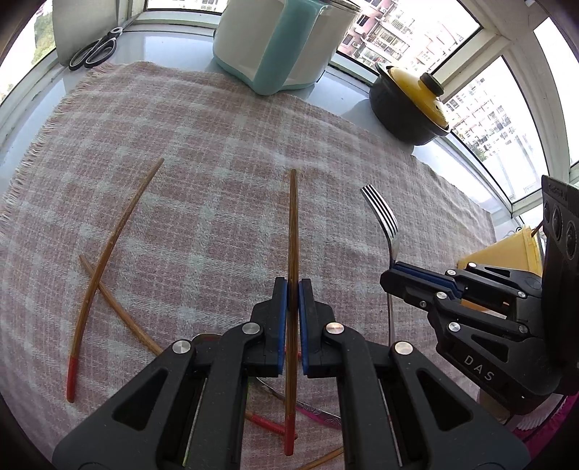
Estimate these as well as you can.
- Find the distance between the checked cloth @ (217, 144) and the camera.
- Close to 19.1 centimetres.
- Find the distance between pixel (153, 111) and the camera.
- Close to 17.5 centimetres.
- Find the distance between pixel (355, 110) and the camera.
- Close to 31.5 centimetres.
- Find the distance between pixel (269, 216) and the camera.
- Close to 18.7 centimetres.
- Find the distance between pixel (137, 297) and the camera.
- Close to 12.4 centimetres.
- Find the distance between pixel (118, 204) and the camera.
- Close to 13.7 centimetres.
